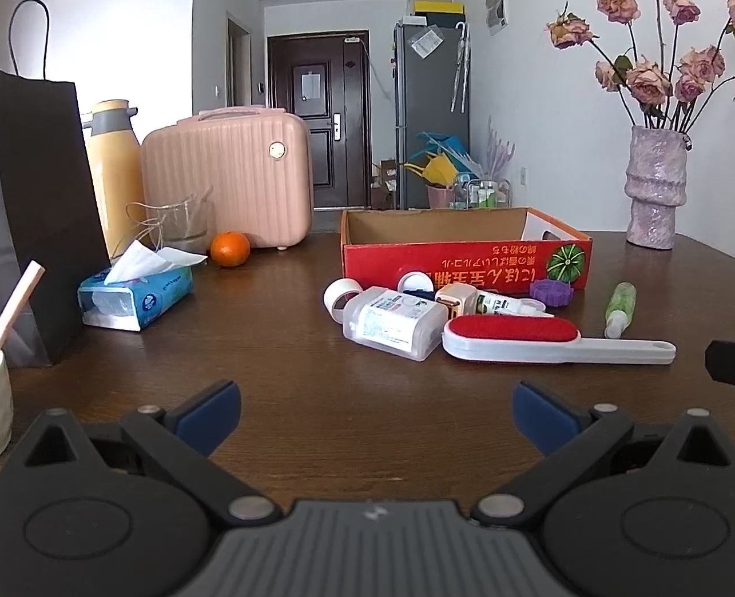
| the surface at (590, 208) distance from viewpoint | 1.40 m. |
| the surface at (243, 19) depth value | 3.52 m. |
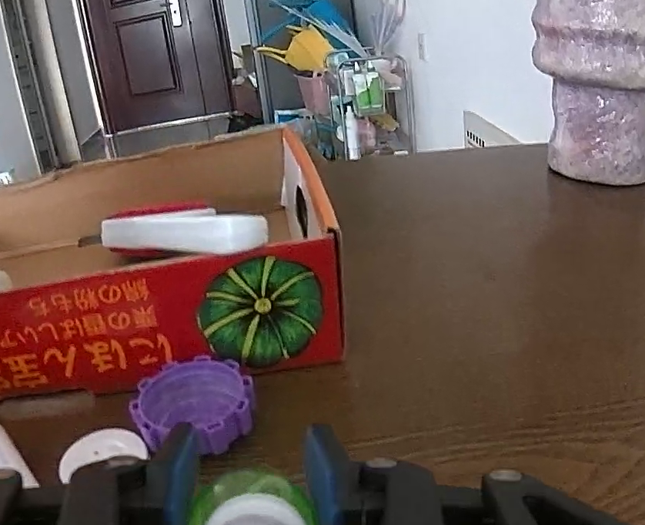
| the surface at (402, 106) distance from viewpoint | 2.10 m. |
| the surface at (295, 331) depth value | 0.28 m. |
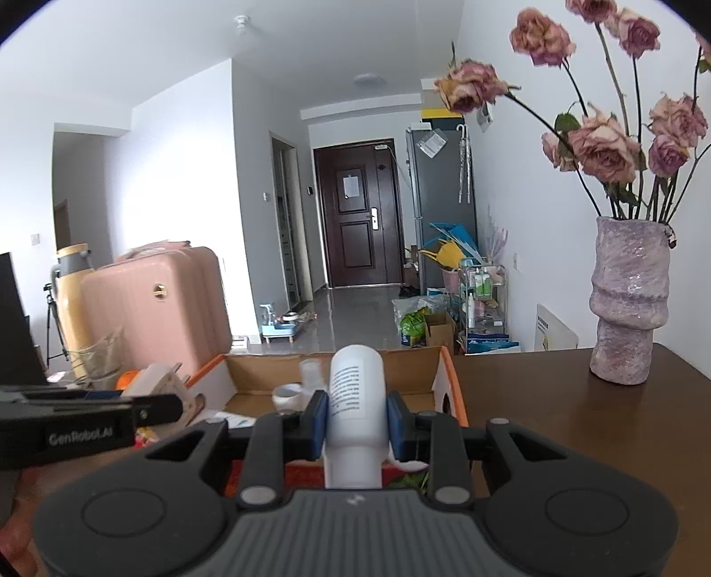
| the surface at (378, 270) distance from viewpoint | 4.89 m. |
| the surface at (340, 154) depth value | 4.43 m. |
